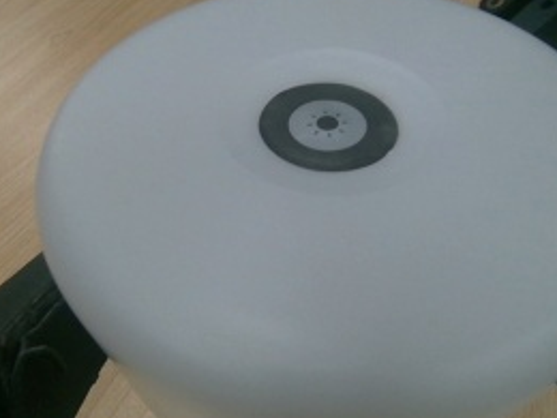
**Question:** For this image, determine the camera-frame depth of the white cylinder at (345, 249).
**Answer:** Somewhere near 0.050 metres.

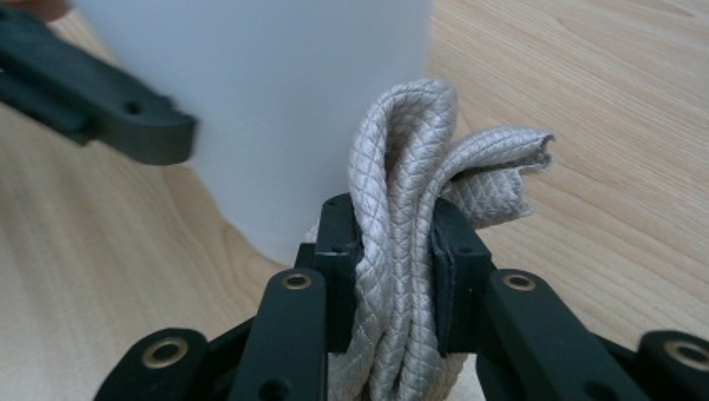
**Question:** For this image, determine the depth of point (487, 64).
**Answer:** Somewhere near 0.206 metres.

